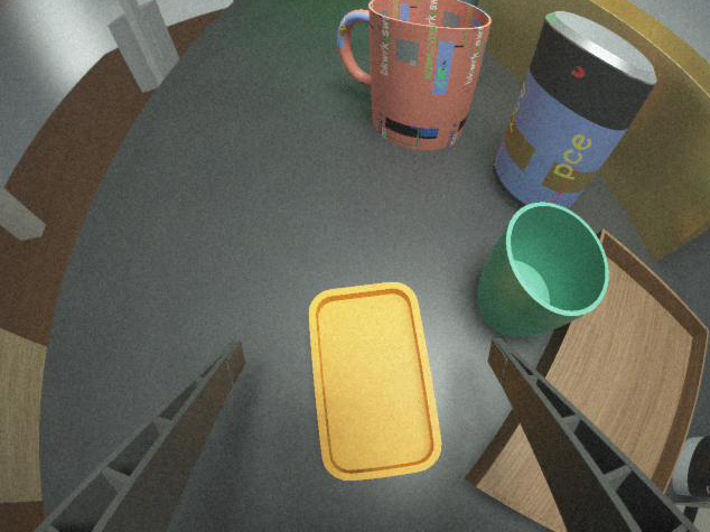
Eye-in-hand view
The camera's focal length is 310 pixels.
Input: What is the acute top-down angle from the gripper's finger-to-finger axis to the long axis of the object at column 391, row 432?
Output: 83°
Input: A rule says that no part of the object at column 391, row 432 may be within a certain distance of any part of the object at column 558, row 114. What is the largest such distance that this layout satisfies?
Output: 0.098 m
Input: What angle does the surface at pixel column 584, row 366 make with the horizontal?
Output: 0°
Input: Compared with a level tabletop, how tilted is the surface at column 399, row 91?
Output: 89°
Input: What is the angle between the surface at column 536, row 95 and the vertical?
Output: 0°
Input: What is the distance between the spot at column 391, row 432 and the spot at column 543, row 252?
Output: 0.124 m
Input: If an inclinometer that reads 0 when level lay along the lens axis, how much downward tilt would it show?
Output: 64°
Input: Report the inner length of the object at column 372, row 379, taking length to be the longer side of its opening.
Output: 0.087 m
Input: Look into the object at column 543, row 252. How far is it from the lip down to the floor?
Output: 0.049 m
